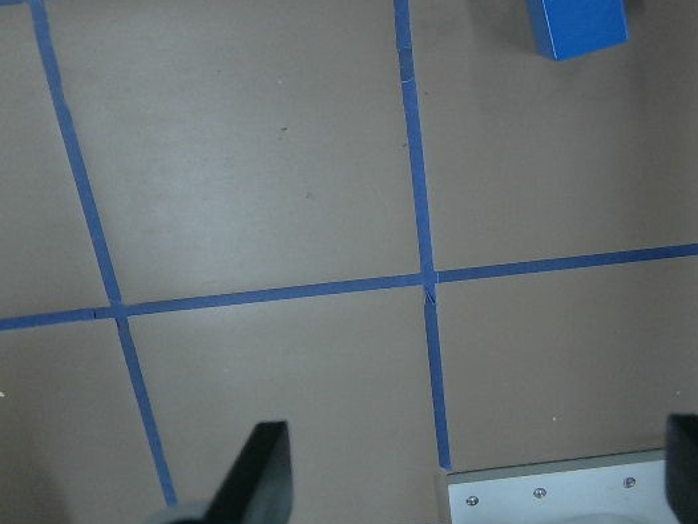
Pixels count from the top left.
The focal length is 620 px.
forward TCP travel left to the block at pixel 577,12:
24.5 cm
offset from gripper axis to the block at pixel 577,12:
8.1 cm right / 15.4 cm up
